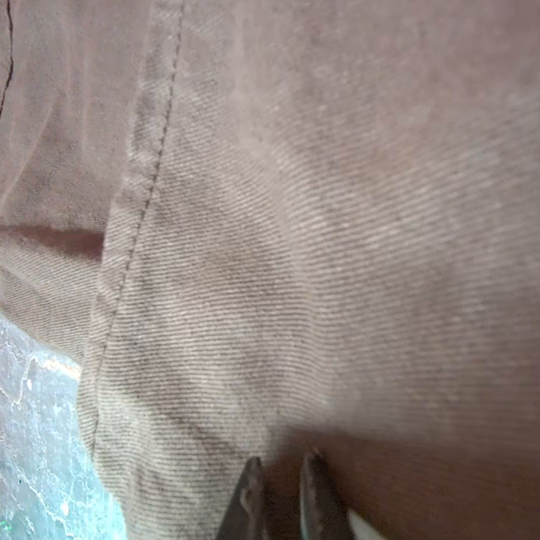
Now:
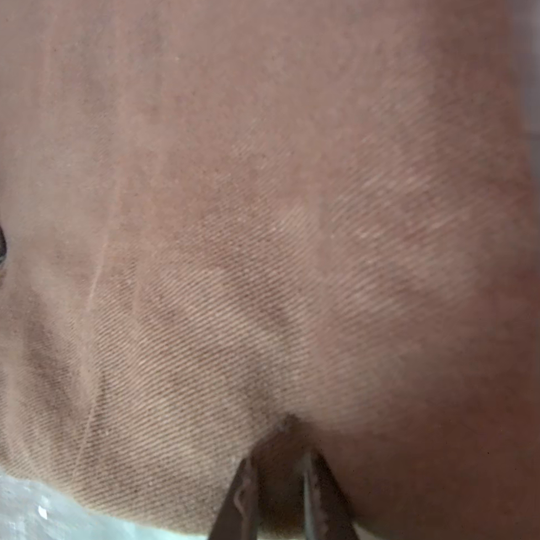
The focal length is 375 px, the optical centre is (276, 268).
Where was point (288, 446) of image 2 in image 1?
moved
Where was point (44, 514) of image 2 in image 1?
hidden
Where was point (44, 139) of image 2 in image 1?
out of view
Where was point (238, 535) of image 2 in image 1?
on the gripper
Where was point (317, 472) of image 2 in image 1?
on the gripper
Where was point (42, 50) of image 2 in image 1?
out of view
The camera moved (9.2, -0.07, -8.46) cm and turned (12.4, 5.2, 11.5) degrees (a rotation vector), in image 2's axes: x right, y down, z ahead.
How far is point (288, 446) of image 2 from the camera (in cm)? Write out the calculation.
In image 1: it moved, so can't triangulate
Estimated depth ~ 9.5 cm
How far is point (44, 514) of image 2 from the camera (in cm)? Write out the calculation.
In image 1: hidden, so can't triangulate
Estimated depth ~ 20.5 cm
